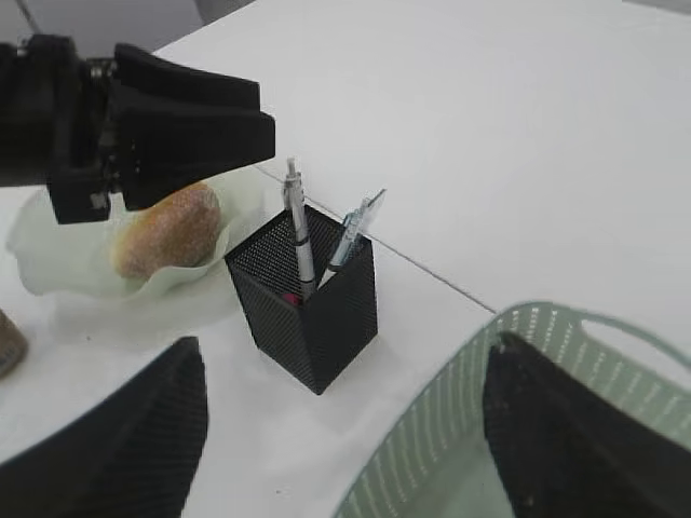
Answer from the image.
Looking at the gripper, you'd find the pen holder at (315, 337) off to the left in this shot.
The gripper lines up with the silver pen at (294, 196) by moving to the left.
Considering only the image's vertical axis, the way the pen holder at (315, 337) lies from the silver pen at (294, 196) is down.
